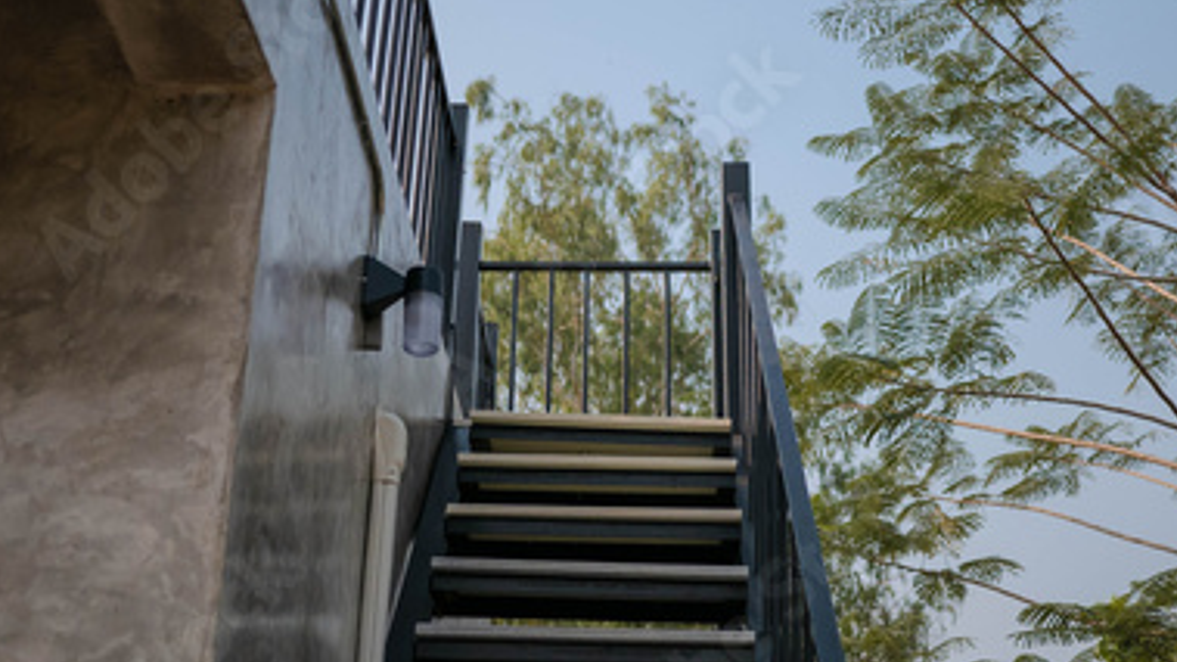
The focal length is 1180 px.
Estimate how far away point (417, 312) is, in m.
2.81
